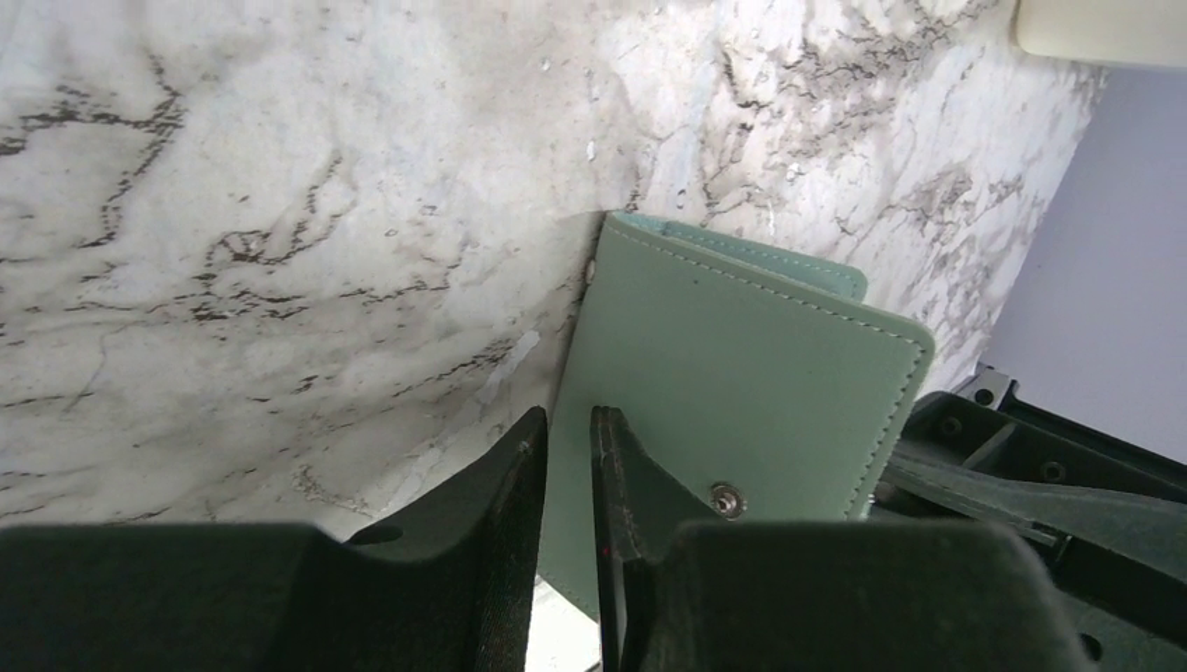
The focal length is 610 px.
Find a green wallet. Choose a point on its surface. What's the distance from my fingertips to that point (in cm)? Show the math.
Where the fingertips would meet: at (569, 419), depth ≈ 14.9 cm
Green wallet: at (760, 374), depth ≈ 13.5 cm
Ahead = object depth − fingertip depth = 13.5 − 14.9 = -1.4 cm
Right of the fingertips ≈ 4.3 cm
Down from the fingertips ≈ -1.2 cm
Total distance = √(ahead² + right² + down²) = √((-1.4)² + 4.3² + (-1.2)²) = 4.7 cm
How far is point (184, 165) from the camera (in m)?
0.09
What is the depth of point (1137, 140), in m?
0.56
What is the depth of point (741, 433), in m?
0.14
